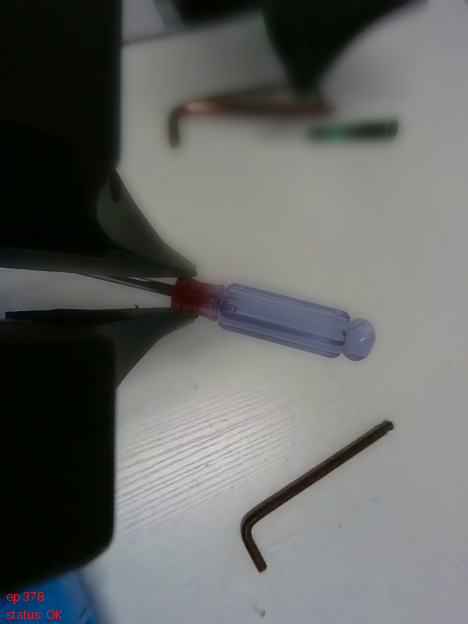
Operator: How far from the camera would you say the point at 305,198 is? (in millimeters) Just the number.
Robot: 376
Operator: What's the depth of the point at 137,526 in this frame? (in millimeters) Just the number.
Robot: 291
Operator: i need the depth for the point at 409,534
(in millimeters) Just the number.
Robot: 315
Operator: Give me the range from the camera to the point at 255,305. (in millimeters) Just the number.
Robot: 142
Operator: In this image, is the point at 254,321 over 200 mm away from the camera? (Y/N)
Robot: N
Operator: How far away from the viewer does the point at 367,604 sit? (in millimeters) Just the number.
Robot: 298
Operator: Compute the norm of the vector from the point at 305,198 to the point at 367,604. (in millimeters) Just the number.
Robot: 353
